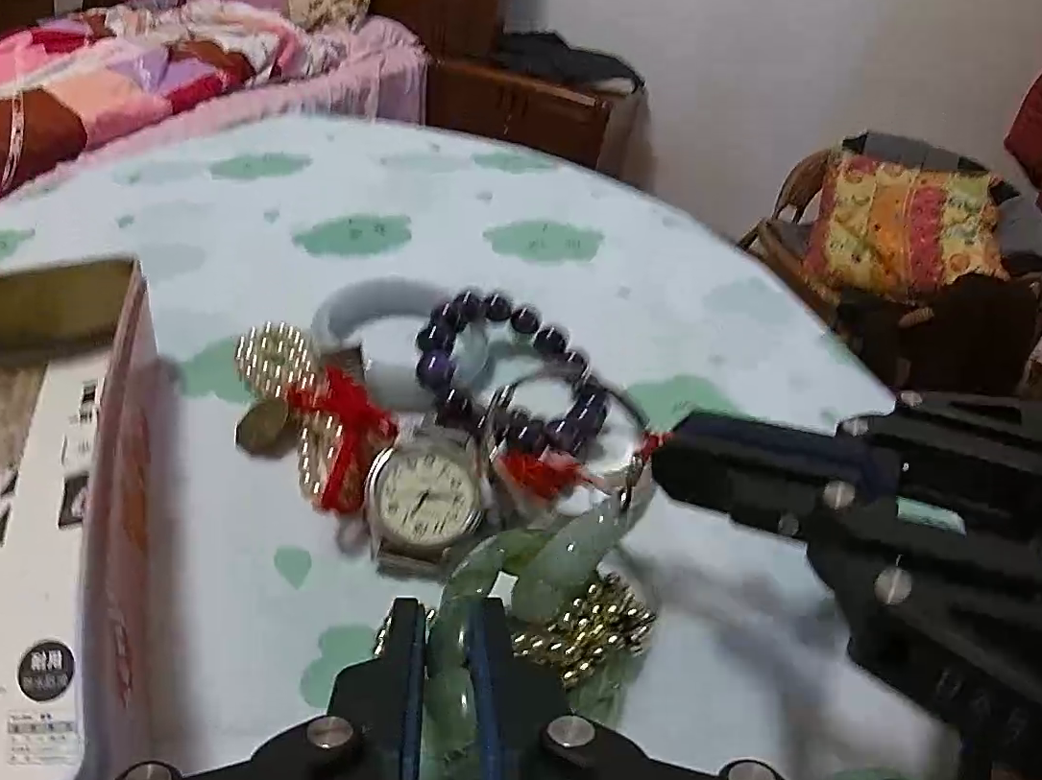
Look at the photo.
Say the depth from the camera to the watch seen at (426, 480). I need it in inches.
6.9
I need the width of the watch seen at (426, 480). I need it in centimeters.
3.5
